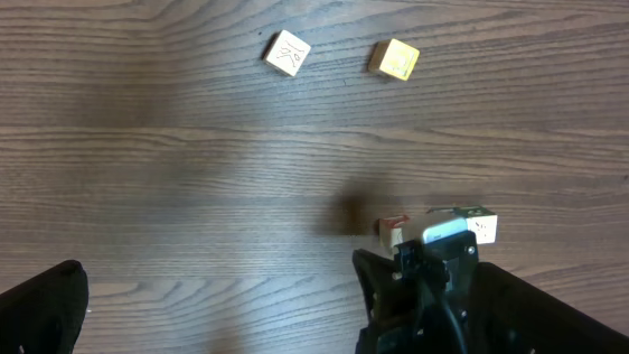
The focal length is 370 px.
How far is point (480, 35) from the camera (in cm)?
36.3
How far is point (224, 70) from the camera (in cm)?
34.0
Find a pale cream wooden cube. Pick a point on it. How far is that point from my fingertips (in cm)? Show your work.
Where the fingertips would meet: at (268, 282), depth ≈ 9.5 cm
Pale cream wooden cube: at (287, 55), depth ≈ 31.5 cm
Ahead = object depth - fingertip depth = 31.5 - 9.5 = 22.0 cm
Right of the fingertips ≈ 1.4 cm
Down from the fingertips ≈ -11.8 cm
Straight-line distance = sqrt(ahead^2 + right^2 + down^2) = sqrt(22.0^2 + 1.4^2 + (-11.8)^2) = 25.0 cm
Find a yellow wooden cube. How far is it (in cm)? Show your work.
Location: (394, 61)
Edges: (374, 51), (413, 67)
Apparent span = sqrt((413 - 374)^2 + (67 - 51)^2) = 42 px
Real span ≈ 3.9 cm
Distance = focal length * real span / apparent span = 370 * 3.9 / 42 = 34.4 cm
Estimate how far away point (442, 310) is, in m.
0.250
